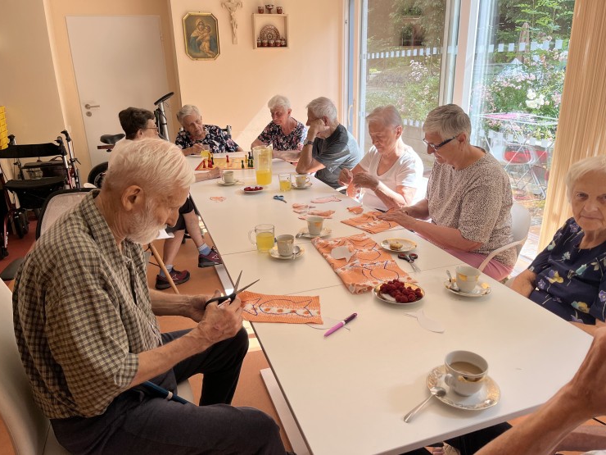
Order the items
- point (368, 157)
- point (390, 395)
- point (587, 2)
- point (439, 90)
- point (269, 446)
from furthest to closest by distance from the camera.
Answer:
point (439, 90)
point (368, 157)
point (587, 2)
point (269, 446)
point (390, 395)

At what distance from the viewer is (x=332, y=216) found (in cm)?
226

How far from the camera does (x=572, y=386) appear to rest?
68 centimetres

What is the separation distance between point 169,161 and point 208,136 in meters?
3.20

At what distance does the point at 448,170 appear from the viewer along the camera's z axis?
2.24 meters

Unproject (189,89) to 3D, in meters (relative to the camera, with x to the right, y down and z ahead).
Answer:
(-1.34, -1.63, 5.22)

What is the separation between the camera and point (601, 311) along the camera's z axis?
1449mm

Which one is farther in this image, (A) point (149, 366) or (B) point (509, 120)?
(B) point (509, 120)

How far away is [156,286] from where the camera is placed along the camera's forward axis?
128 inches

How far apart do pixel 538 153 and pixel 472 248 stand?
1509mm

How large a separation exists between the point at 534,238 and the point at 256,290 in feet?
8.21

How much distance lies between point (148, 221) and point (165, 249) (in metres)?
2.26

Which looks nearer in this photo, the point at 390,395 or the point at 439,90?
the point at 390,395

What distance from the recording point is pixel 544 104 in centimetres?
295

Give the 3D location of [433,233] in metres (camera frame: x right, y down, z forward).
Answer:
(0.59, 0.03, 2.00)

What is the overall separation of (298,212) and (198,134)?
2215 mm

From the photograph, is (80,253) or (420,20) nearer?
(80,253)

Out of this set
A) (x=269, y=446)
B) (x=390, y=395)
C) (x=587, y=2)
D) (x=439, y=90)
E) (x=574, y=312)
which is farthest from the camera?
(x=439, y=90)

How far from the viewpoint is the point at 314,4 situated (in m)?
5.41

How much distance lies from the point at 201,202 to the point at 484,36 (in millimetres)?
2550

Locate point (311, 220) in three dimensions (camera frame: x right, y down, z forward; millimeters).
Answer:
(38, -29, 1935)

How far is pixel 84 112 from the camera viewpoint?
218 inches

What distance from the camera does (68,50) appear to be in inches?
210
